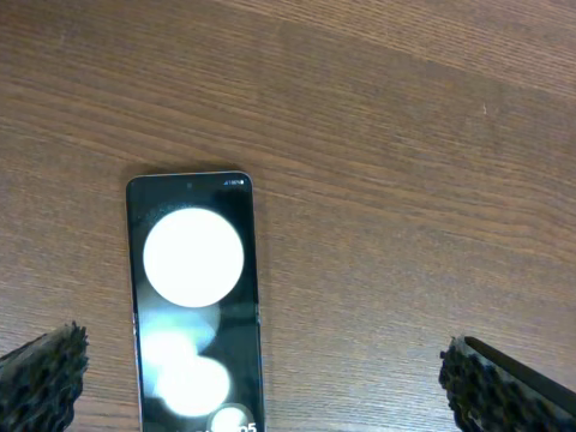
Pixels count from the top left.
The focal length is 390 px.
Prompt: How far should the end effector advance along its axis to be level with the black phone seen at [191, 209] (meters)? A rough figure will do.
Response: 0.13m

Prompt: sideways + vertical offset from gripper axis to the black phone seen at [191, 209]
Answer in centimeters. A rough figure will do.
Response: 5cm left, 2cm down

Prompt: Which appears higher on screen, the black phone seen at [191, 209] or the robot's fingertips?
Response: the black phone seen at [191, 209]

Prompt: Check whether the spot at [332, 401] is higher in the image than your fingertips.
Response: no

